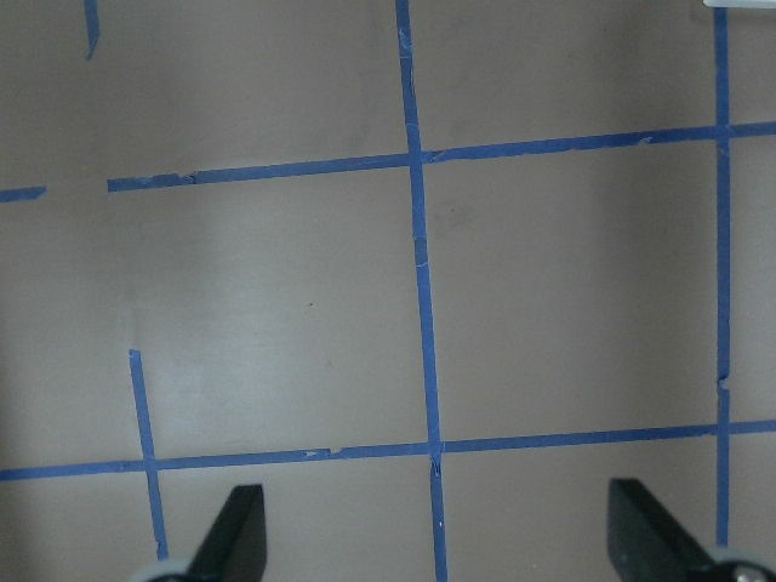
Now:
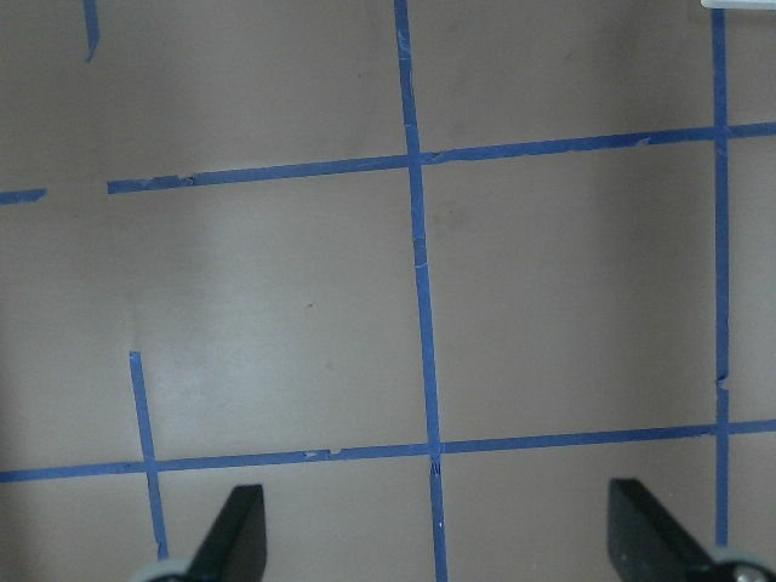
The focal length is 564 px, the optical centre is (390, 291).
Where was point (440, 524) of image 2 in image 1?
[440, 523]
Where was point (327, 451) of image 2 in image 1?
[327, 450]
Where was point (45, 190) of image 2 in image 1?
[45, 188]
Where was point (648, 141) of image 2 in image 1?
[649, 140]
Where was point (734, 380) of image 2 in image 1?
[735, 379]
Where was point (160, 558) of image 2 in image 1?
[160, 557]
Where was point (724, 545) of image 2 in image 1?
[725, 545]
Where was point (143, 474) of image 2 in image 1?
[143, 473]
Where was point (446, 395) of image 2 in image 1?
[447, 395]
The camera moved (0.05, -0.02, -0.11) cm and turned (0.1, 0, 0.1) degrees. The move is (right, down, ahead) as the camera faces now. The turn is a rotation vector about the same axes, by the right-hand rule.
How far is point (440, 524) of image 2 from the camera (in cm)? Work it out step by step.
Same point in image 1: (440, 523)
Lens distortion: small
Corrected for the turn = (440, 523) rotated by (-0.1, 0, -0.1) degrees = (440, 524)
Disparity in x = 440 - 440 = 0 px, too small to triangulate
Depth ≈ 49.0 cm
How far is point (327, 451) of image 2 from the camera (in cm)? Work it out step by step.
Same point in image 1: (327, 450)
Lens distortion: small
Corrected for the turn = (327, 450) rotated by (-0.1, 0, -0.1) degrees = (327, 451)
Disparity in x = 327 - 327 = 0 px, too small to triangulate
Depth ≈ 48.6 cm
